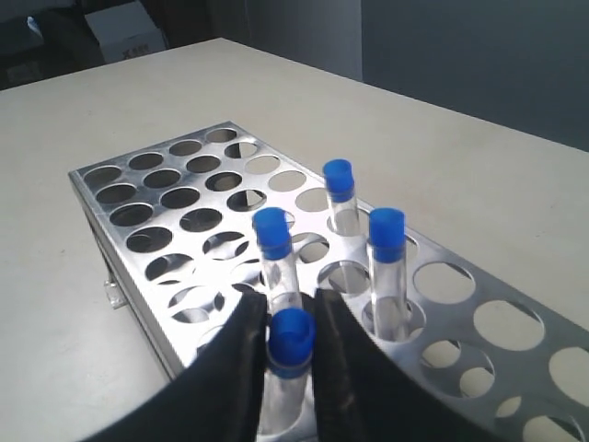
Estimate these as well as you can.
Prompt: If something struck the white box located at (125, 31) on its left as seen in the photo, would the white box located at (125, 31) move toward the edge or the middle of the frame?
Response: The middle

Prompt: Would cropping away the left half of the photo leave the blue-capped tube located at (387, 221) in it?
Response: Yes

Prompt: If the goal is to get the blue-capped tube farther from the photo's vertical midline, should I tap its right or left side?
Response: Left

